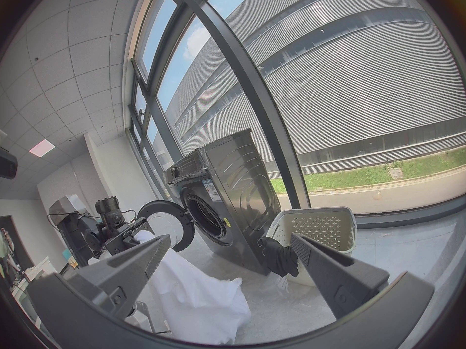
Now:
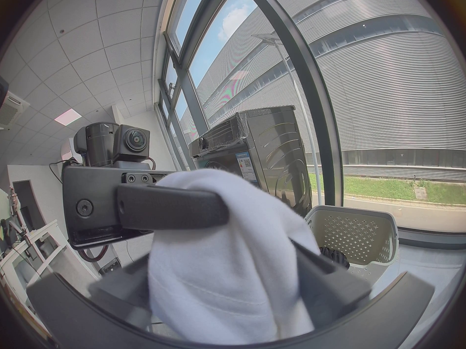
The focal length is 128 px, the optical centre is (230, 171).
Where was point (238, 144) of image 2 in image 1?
[202, 173]
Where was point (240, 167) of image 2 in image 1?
[207, 191]
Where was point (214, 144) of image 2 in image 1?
[184, 173]
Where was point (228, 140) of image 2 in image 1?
[194, 170]
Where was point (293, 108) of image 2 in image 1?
[250, 130]
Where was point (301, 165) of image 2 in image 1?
[262, 178]
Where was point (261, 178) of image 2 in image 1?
[225, 197]
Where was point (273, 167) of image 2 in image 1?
[235, 186]
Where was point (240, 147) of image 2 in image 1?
[204, 175]
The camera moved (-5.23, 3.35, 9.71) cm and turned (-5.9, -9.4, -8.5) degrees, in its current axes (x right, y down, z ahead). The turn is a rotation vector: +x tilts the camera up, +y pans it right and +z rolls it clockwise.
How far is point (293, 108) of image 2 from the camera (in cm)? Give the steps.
In image 1: (250, 130)
Lens distortion: too large to triangulate
Estimated depth: about 52.6 cm
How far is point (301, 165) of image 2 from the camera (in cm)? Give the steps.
In image 1: (262, 178)
Lens distortion: too large to triangulate
Estimated depth: about 57.0 cm
